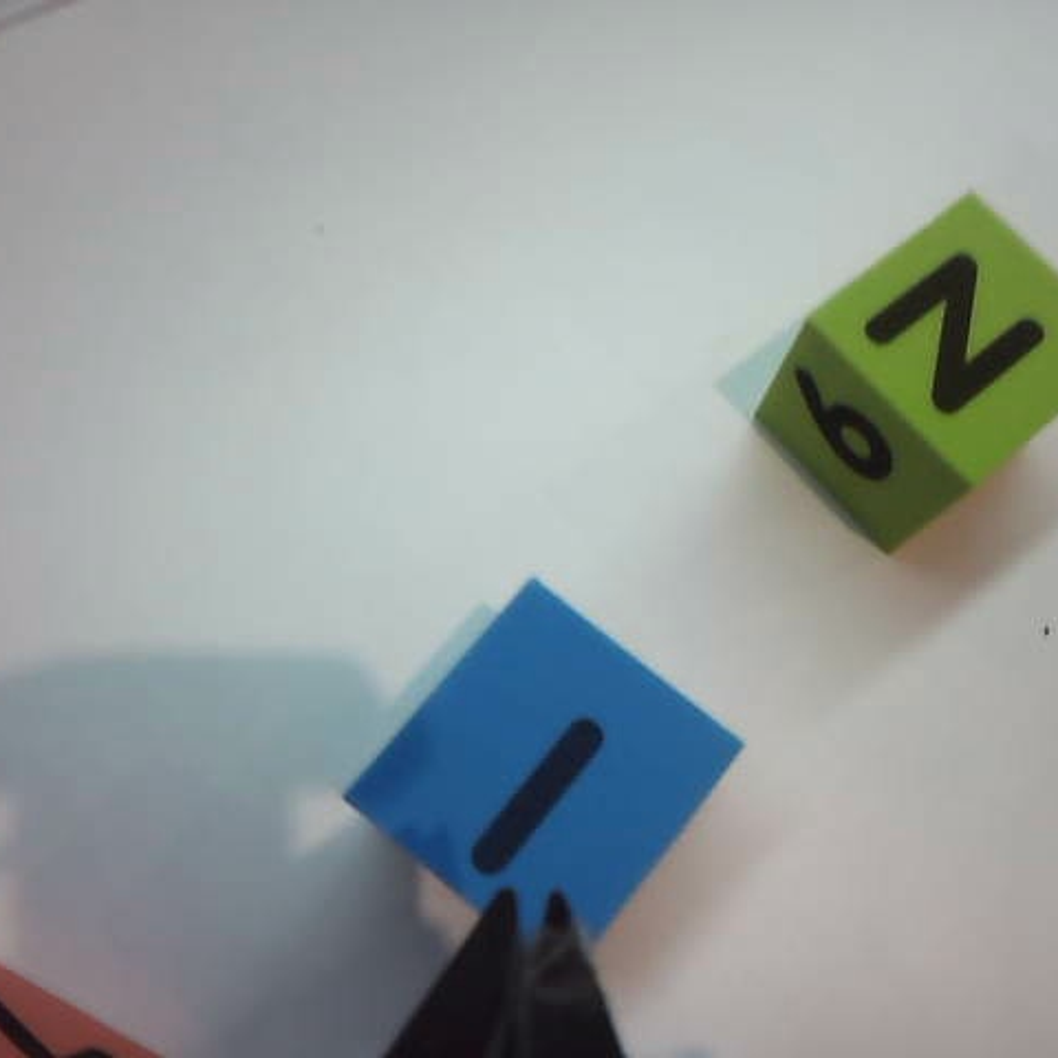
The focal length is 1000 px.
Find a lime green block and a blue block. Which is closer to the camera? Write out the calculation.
Lime green block: at (937, 364), depth: about 20.4 cm
Blue block: at (545, 790), depth: about 17.2 cm
Depths: 17.2 < 20.4
Closer: blue block
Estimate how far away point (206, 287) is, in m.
0.25
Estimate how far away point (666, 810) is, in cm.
17.3
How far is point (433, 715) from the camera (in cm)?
17.4
